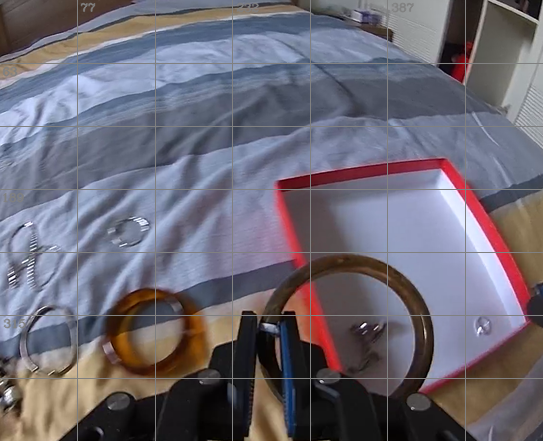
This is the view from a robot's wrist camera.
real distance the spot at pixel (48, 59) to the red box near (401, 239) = 1.406 metres
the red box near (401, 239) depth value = 0.271 metres
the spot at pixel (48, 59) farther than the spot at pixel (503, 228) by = 0.566 metres
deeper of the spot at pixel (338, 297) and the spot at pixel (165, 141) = the spot at pixel (165, 141)
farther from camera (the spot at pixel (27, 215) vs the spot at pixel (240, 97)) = the spot at pixel (240, 97)
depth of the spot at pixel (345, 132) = 0.368 metres
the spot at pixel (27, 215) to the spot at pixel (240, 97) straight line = 0.362 metres
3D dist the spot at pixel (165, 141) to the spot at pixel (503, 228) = 0.448 metres
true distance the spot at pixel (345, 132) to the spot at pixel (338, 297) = 0.228 metres
